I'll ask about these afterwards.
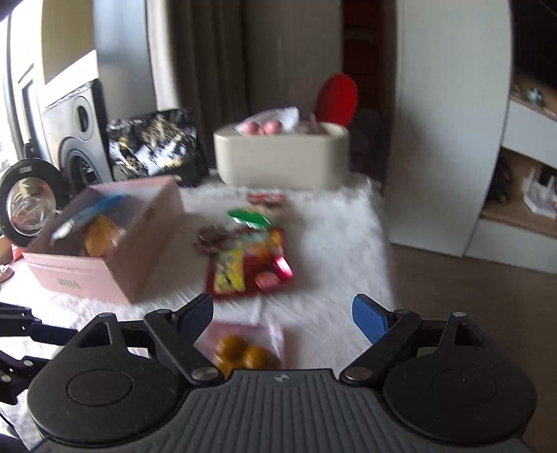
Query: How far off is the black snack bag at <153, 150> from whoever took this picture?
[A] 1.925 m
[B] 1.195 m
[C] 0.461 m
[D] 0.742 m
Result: [C] 0.461 m
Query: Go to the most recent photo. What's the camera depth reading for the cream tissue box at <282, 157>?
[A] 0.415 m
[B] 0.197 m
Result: [A] 0.415 m
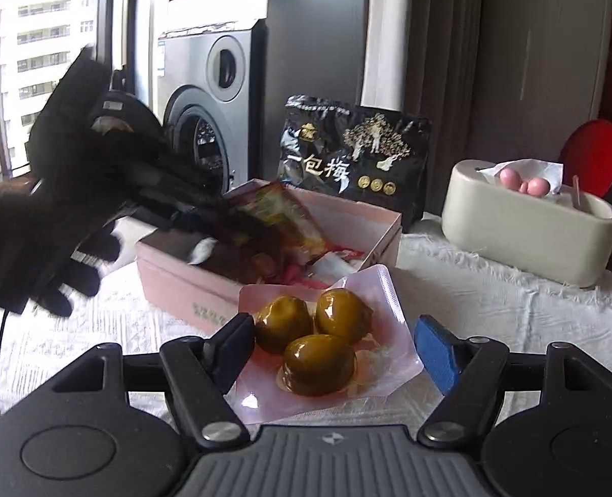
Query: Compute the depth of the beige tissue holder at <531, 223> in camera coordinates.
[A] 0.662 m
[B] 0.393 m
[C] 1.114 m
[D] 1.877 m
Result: [B] 0.393 m
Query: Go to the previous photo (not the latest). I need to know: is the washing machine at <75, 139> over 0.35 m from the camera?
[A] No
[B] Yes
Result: [B] Yes
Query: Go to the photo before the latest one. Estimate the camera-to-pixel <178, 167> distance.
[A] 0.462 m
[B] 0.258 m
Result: [A] 0.462 m
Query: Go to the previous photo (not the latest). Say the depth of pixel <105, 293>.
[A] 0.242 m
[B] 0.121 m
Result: [A] 0.242 m
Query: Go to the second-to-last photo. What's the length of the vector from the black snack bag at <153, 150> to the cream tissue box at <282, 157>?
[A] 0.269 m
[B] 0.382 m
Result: [A] 0.269 m
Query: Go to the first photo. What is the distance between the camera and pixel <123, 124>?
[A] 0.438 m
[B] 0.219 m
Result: [A] 0.438 m
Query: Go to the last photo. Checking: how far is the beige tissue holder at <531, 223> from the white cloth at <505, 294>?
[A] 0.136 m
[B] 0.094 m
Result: [B] 0.094 m
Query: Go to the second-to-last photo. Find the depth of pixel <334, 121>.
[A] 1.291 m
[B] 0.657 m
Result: [B] 0.657 m
